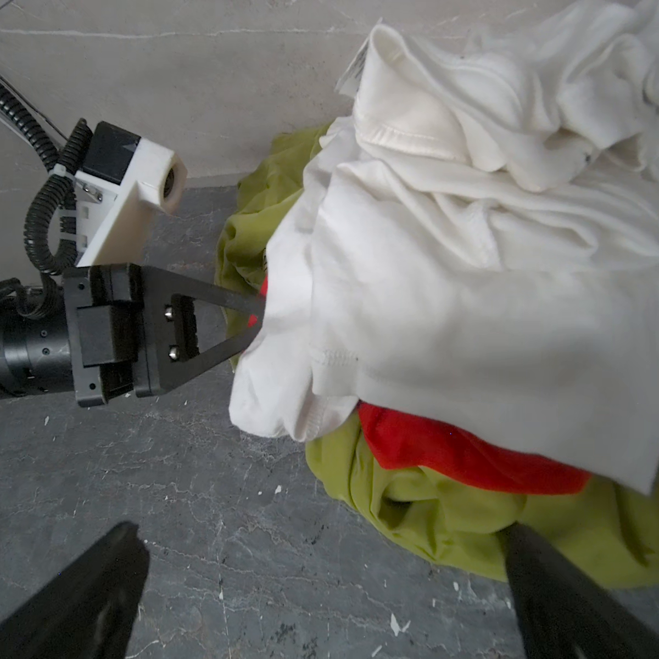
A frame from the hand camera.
Q1. If you use the olive-green cloth at (627, 536) as a reference, is the white cloth at (528, 250) on the left or the right in the photo?
A1. left

Q2. The olive-green cloth at (627, 536) stays where it is. Does the white cloth at (528, 250) need to move up or down in the image to get there?
A2. down

